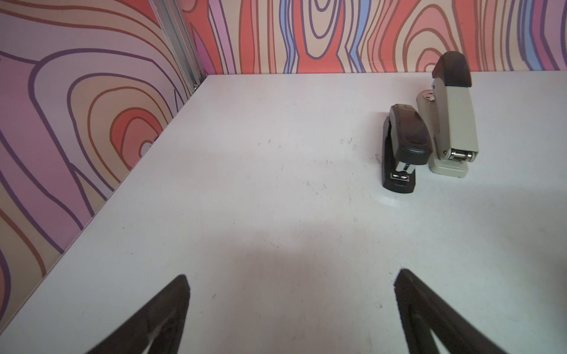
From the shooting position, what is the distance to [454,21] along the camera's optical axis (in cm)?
31.8

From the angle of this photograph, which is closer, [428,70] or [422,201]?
[422,201]

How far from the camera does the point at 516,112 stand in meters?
0.26

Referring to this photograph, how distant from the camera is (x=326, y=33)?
35.6 centimetres

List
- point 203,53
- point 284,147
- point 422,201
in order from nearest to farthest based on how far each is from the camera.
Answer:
point 422,201
point 284,147
point 203,53

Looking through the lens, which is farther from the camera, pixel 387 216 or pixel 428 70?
pixel 428 70

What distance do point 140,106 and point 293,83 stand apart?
256 millimetres

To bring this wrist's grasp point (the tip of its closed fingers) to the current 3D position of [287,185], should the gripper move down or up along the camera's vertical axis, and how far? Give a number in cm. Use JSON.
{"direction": "up", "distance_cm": 3.9}

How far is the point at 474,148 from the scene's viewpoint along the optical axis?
182 mm

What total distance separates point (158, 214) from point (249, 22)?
346mm

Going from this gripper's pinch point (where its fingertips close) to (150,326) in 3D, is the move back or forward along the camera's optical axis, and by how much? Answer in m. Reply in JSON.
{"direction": "back", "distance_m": 0.028}

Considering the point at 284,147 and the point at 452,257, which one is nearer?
the point at 452,257

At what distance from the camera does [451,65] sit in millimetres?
231

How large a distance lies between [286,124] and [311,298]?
0.21 metres

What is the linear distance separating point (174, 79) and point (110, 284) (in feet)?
1.11

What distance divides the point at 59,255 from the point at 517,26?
711 millimetres

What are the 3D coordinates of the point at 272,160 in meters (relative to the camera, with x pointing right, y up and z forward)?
(-0.015, 0.015, 0.244)

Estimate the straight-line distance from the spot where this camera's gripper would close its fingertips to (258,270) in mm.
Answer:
78

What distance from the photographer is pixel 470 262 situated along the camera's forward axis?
155 mm

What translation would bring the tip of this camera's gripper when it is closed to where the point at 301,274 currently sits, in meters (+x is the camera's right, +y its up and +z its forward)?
(0.014, -0.026, 0.066)

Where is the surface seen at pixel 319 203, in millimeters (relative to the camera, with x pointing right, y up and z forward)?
(36, -28, 200)

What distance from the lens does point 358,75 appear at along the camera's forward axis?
351 mm

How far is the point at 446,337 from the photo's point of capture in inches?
2.60

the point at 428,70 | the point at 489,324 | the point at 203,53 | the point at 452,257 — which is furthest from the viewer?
the point at 203,53

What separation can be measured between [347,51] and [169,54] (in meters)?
0.33

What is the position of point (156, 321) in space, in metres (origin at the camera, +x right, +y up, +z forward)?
(-0.046, -0.049, 0.070)

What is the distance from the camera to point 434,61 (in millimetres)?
359
